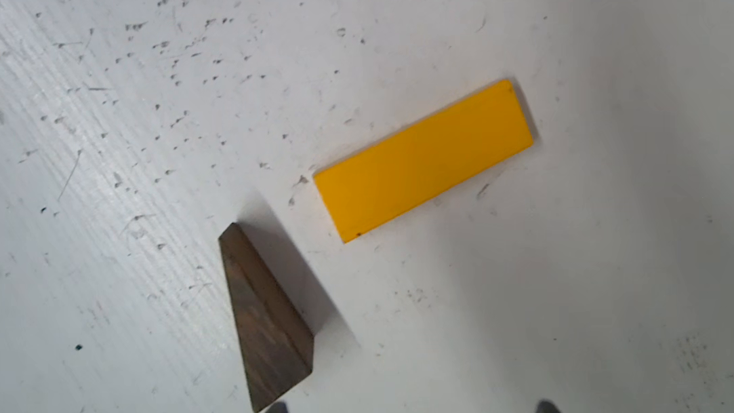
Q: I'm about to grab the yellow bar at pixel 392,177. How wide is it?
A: Approximately 2.9 cm.
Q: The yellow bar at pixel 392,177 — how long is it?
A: About 8.9 cm.
